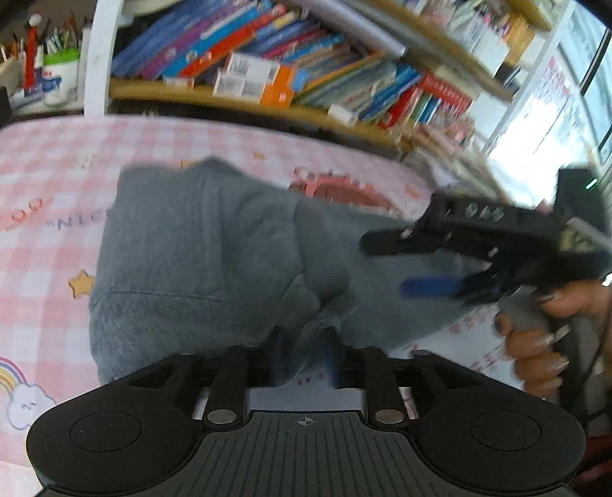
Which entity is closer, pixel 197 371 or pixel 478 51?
pixel 197 371

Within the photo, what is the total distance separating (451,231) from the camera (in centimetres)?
14.6

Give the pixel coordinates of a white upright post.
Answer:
(95, 57)

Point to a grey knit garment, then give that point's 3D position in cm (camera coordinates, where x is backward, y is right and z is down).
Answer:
[199,248], at (-16.7, -6.6, -1.0)

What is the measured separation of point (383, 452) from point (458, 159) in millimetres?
621

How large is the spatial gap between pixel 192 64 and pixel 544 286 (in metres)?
0.577

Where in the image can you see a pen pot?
[57,76]

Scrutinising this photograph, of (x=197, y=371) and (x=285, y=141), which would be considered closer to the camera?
(x=197, y=371)

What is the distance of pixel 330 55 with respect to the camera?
0.465m

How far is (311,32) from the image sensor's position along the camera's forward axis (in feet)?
1.340

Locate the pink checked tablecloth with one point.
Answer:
(42,214)

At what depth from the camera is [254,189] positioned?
214 mm

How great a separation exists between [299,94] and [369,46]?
180 millimetres

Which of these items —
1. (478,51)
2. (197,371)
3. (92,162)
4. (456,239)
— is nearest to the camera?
(197,371)

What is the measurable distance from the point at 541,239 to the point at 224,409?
164mm

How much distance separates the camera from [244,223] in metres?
0.194

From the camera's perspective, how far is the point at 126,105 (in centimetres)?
38.1

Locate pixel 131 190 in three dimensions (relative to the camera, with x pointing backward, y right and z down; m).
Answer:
(-0.185, -0.135, -0.057)

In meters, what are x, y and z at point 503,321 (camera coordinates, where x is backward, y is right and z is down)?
(-0.158, 0.132, 0.038)

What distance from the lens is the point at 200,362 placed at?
88 mm

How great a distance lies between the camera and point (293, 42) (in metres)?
0.417
